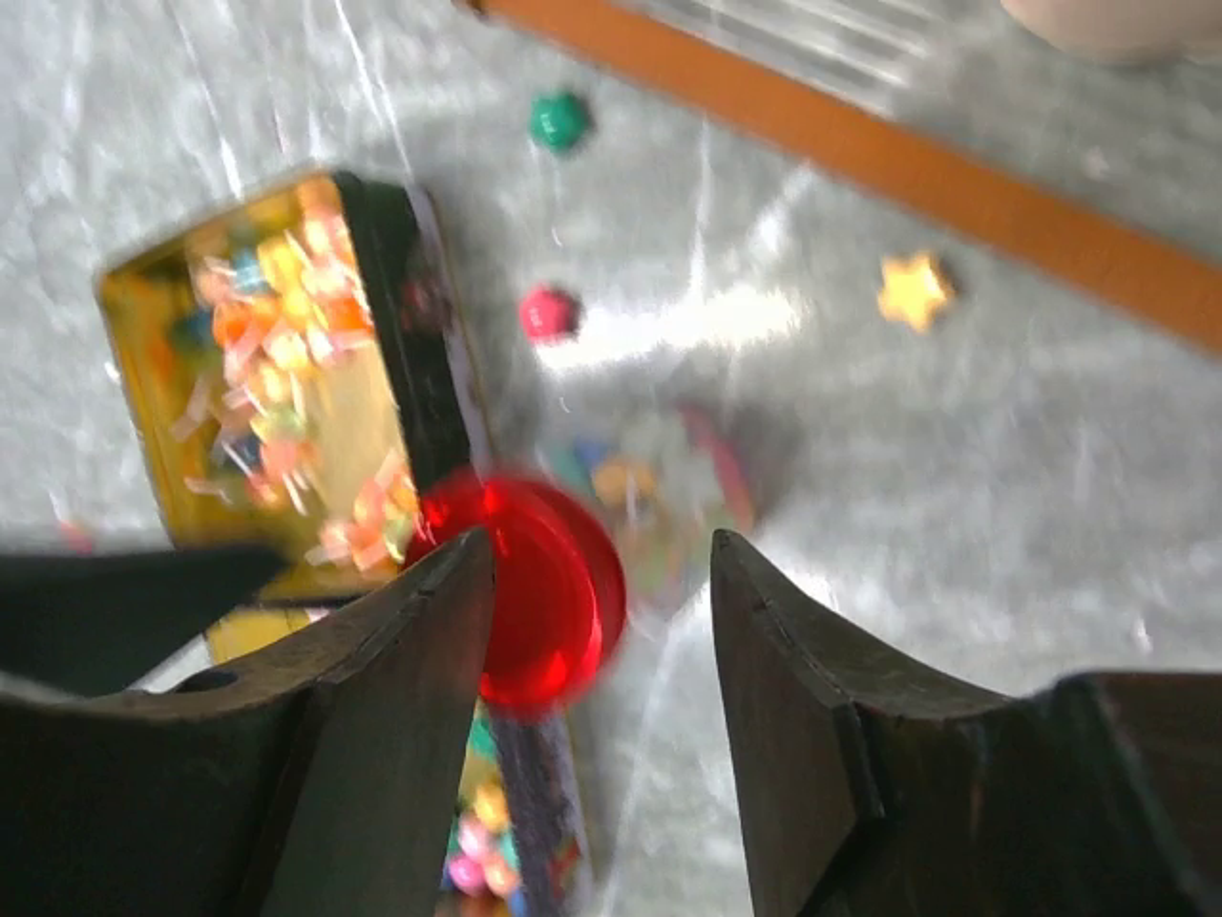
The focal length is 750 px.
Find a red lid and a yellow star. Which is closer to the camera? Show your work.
Red lid: at (562, 600), depth ≈ 18.4 cm
Yellow star: at (919, 291), depth ≈ 24.4 cm
Depths: 18.4 < 24.4
Closer to the camera: red lid
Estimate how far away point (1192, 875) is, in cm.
2.9
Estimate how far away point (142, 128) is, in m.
0.41
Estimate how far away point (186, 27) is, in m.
0.38
